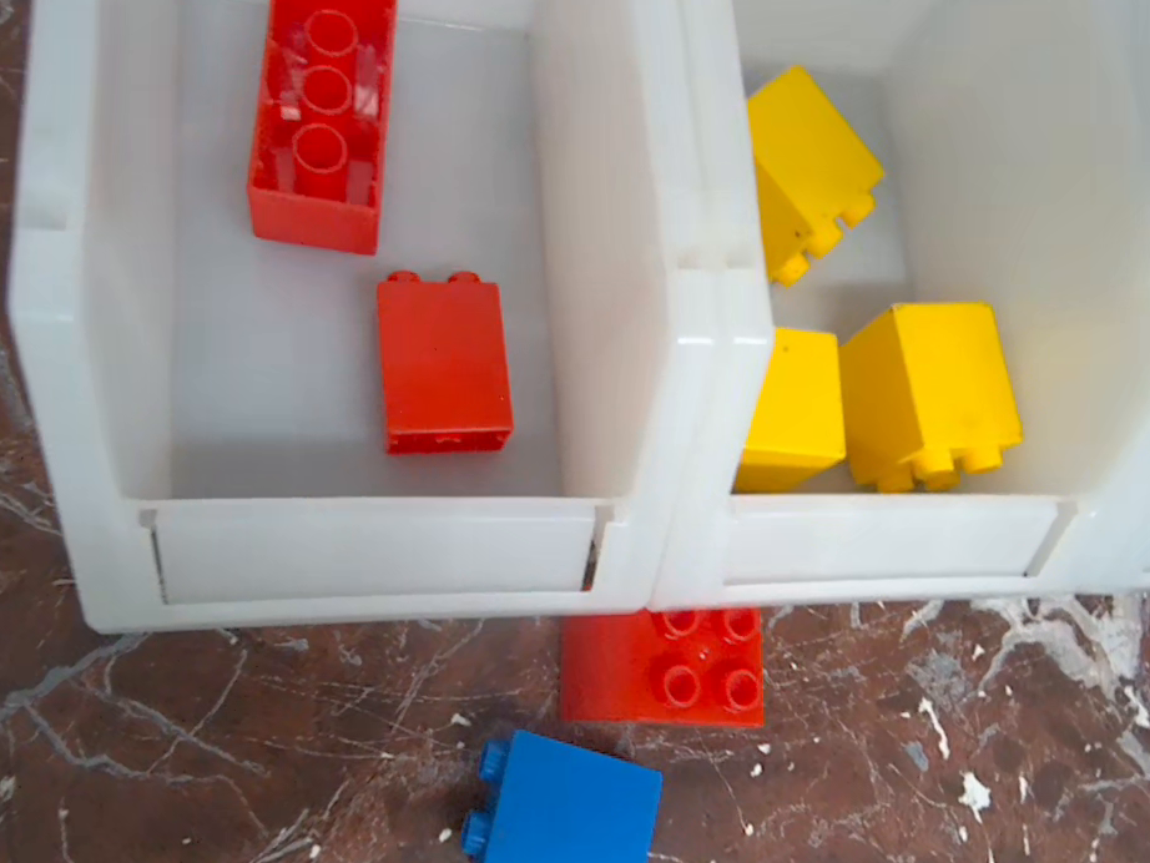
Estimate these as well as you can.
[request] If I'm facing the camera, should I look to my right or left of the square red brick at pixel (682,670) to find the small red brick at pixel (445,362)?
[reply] Right.
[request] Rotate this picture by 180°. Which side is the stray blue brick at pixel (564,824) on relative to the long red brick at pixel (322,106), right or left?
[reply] Left.
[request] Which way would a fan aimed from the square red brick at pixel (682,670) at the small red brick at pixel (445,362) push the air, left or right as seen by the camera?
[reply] Left.
